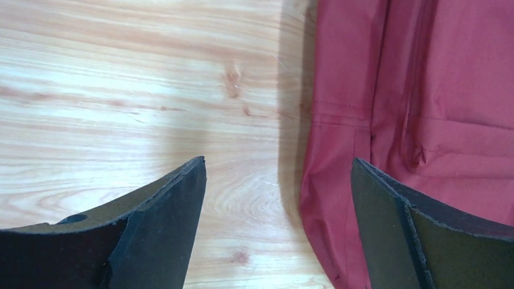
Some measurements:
Please find the distance between the red fabric at (440, 43) and the gripper's fingertips. No need to be exact. Answer in a sentence.
Answer:
The red fabric at (440, 43) is 17cm away.
